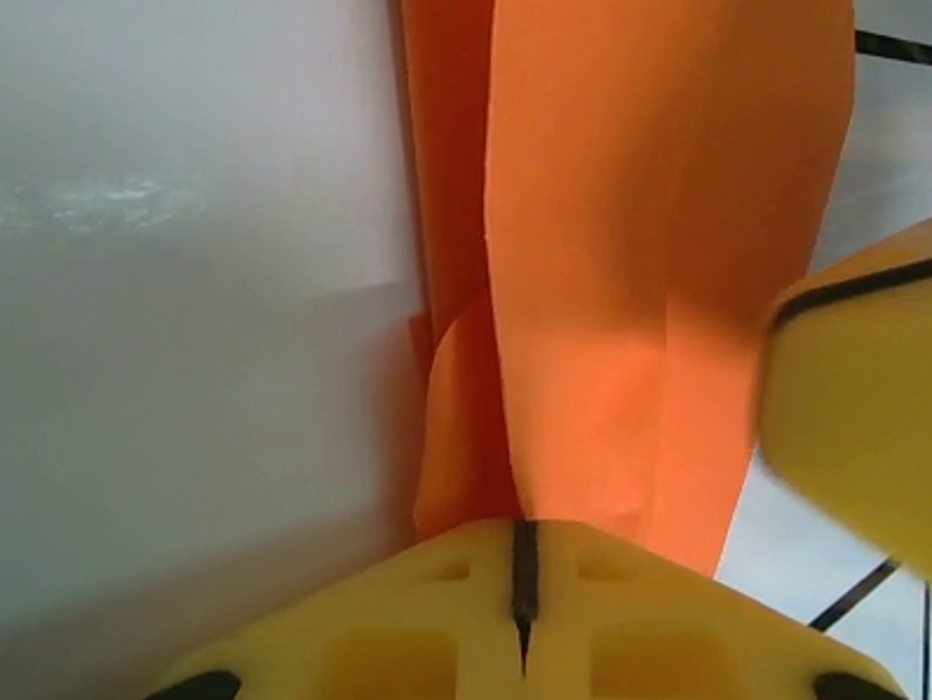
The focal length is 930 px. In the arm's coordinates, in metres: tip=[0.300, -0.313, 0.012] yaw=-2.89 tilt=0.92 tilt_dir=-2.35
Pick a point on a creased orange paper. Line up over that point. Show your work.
Creased orange paper: at (592, 299)
Where the gripper would land: (481, 550)
Error right in the image: about 0.013 m
Error up in the image: about 0.026 m
Image right, in the arm's axes = (cos(yaw), sin(yaw)) = (cos(-2.89), sin(-2.89)) = (-0.969, -0.249)
Image up, in the arm's axes = (-sin(yaw), cos(yaw)) = (0.249, -0.969)
Move = error right * image right + error up * image up = 0.013 * (-0.969, -0.249) + 0.026 * (0.249, -0.969) = (-0.006, -0.028) m
Goal = tip + move = (0.300, -0.313) + (-0.006, -0.028) = (0.294, -0.341) m
Distance to move = sqrt((-0.006)^2 + (-0.028)^2) = 0.029 m
Lined up already (within 0.02 m)? 0.029 >= 0.02, so no
